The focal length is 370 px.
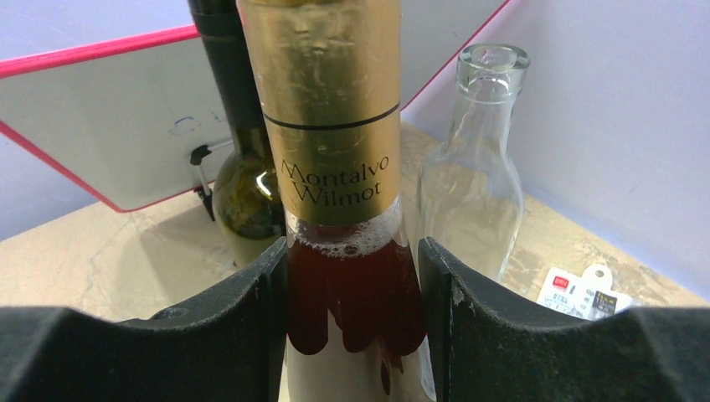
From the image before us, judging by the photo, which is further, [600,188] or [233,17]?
[600,188]

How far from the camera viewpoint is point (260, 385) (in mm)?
95

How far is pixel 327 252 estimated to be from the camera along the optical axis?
0.092 m

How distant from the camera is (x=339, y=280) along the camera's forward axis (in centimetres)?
9.5

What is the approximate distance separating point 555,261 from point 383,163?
366 mm

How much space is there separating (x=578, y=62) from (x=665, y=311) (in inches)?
14.99

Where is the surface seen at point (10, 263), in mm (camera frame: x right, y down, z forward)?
(-415, 67, 425)

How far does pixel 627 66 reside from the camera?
0.308 metres

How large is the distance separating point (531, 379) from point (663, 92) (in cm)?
34.8

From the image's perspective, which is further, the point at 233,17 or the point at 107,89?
the point at 107,89

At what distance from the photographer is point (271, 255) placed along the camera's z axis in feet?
0.391

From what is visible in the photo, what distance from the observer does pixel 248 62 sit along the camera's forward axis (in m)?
0.143

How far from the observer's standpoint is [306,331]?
0.107 meters

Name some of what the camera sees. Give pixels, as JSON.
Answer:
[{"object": "clear empty bottle", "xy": [473, 184]}]

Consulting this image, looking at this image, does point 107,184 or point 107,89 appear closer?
point 107,89

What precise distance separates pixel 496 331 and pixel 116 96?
0.806 feet

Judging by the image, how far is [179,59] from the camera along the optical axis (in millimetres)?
211

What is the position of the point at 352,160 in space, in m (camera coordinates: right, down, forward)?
(-0.002, -0.010, 0.079)
